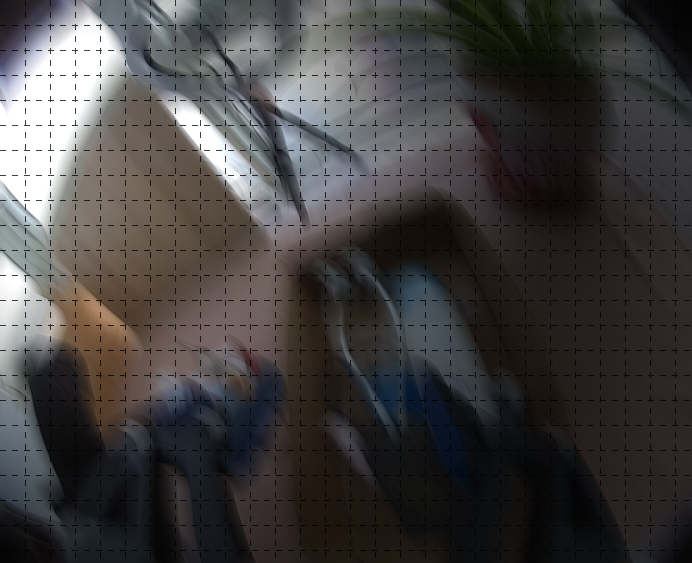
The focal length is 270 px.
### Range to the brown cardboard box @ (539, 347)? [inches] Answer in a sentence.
Its depth is about 4.6 in.

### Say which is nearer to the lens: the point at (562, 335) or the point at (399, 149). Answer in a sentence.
The closer one is the point at (562, 335).

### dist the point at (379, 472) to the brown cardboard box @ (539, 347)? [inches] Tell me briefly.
5.0 in

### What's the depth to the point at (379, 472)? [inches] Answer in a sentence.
It's roughly 6.0 in from the lens.

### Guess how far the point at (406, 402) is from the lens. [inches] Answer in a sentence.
I'd say 6.9 in.

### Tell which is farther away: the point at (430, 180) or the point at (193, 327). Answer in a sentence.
The point at (193, 327) is more distant.

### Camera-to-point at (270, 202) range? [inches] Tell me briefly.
Maybe 18.4 in.

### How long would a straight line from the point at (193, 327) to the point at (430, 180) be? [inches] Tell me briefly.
Best guess: 17.7 in.

